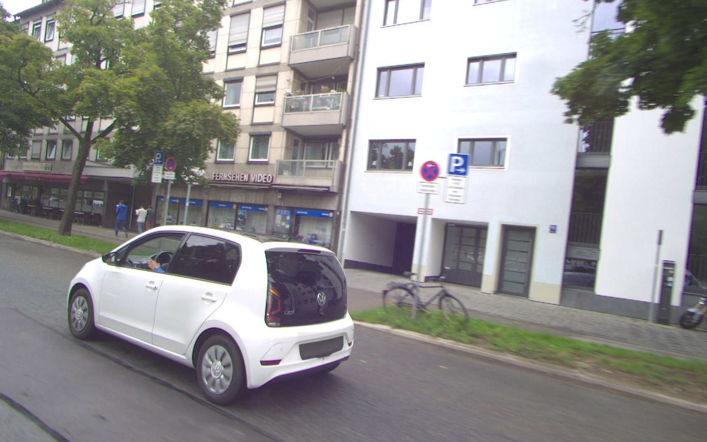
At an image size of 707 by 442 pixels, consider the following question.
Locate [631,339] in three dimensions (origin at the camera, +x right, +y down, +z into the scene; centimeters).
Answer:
(596, 245, 850)

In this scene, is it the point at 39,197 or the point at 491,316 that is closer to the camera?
the point at 491,316

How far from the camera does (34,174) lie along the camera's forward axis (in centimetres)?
3016

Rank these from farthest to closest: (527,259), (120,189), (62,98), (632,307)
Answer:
(120,189), (62,98), (527,259), (632,307)

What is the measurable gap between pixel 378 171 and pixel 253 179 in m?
6.88

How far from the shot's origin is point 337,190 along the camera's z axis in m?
17.4

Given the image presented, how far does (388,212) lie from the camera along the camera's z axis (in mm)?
16176

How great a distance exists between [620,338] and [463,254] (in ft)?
26.3

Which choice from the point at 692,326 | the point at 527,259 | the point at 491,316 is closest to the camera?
the point at 491,316

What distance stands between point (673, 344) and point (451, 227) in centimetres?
915

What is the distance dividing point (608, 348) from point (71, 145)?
3450 centimetres

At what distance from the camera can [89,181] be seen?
28034 mm

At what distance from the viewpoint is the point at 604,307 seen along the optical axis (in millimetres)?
12227

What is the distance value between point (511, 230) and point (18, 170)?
37391mm

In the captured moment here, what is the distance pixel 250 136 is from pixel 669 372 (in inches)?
737

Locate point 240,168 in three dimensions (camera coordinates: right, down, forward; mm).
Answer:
(-5630, -2515, 20728)

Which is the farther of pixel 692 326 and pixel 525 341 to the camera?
pixel 692 326

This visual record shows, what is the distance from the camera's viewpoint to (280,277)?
11.0 feet

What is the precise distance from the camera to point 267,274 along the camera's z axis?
3525 mm

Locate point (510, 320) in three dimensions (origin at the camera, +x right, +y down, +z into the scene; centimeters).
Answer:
(368, 223, 938)

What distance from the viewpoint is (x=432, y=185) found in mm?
8093

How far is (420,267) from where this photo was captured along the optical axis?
800 centimetres

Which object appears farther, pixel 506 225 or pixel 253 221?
pixel 253 221
